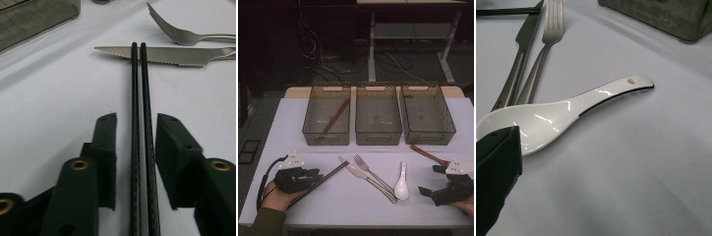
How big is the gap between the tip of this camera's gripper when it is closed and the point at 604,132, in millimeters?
40

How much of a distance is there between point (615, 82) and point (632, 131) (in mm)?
41

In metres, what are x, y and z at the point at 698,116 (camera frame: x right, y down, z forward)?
(0.074, -0.001, 0.150)

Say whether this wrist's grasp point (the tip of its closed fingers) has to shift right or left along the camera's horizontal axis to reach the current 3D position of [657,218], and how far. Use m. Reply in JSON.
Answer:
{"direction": "right", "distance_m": 0.023}

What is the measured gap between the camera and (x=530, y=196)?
0.129 meters

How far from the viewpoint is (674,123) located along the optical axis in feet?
0.489

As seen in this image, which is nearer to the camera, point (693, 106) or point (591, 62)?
point (693, 106)

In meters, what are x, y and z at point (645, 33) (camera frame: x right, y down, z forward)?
(0.054, -0.088, 0.223)

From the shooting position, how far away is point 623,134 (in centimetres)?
14.9

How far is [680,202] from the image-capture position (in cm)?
11.6

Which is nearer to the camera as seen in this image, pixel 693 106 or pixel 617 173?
pixel 617 173

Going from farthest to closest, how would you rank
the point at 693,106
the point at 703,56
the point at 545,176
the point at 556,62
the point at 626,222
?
1. the point at 556,62
2. the point at 703,56
3. the point at 693,106
4. the point at 545,176
5. the point at 626,222

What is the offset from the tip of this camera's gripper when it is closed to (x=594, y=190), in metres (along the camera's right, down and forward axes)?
(-0.010, 0.036, 0.014)

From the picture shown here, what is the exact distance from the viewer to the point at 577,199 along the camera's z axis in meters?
0.124

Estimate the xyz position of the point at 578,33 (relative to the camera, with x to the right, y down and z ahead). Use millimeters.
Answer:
(-17, -96, 241)

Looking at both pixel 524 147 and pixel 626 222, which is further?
pixel 524 147

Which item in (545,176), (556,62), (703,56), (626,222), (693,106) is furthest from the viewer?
(556,62)

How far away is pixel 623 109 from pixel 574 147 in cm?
4.7

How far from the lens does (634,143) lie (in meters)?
0.143

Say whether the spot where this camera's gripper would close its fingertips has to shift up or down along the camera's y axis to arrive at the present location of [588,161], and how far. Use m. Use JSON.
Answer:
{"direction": "down", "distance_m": 0.022}

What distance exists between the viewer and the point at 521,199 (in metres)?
0.128

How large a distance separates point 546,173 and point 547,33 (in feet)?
0.554

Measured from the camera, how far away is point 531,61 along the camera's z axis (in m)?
0.215

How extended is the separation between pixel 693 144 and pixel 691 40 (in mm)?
116

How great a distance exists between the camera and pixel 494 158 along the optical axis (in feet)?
0.216

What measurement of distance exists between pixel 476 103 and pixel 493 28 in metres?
0.135

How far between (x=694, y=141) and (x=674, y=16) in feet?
0.419
